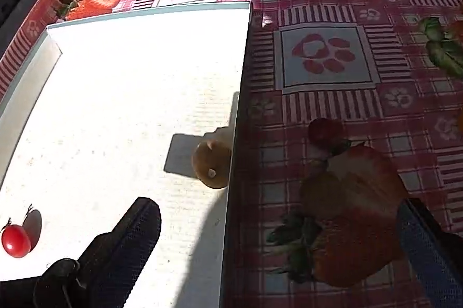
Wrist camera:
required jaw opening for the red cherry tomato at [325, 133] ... 22 millimeters
